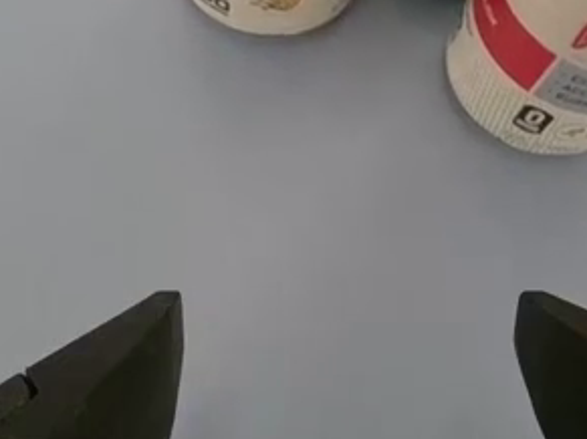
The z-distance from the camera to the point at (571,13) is 13.5cm.
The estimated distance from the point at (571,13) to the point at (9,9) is 16.0cm.
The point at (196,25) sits 20.0cm from the camera.
